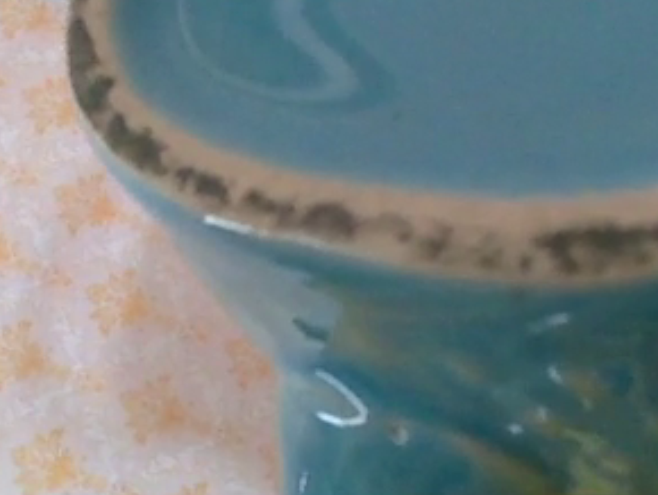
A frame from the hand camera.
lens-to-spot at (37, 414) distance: 73.2 centimetres
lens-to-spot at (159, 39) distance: 6.4 centimetres
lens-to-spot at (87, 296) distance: 76.7 centimetres
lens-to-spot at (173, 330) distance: 77.5 centimetres
